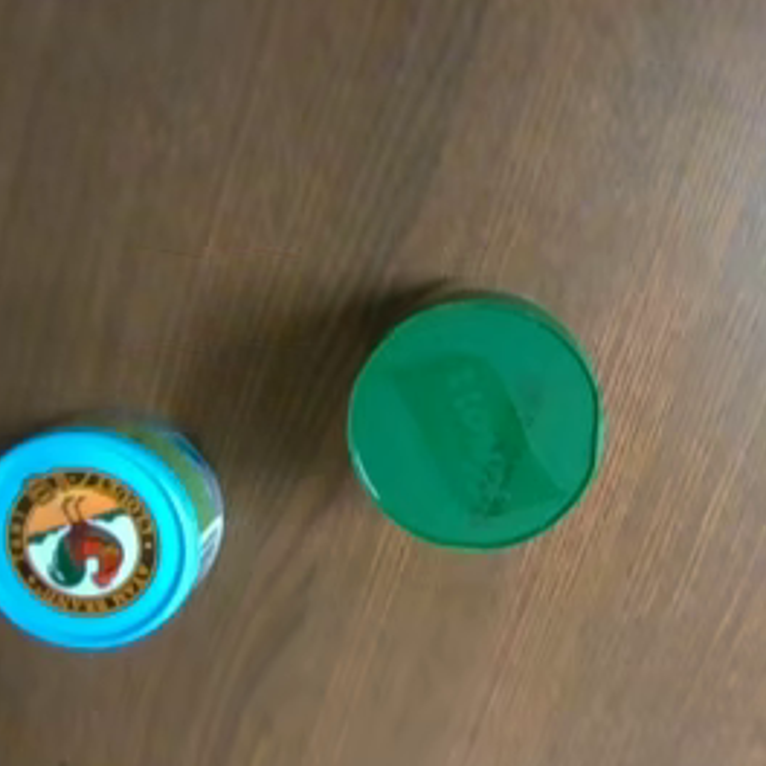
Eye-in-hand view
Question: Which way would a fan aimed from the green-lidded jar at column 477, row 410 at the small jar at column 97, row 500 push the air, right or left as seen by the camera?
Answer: left

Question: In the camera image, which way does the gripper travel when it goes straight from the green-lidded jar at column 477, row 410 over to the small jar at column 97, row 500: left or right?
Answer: left

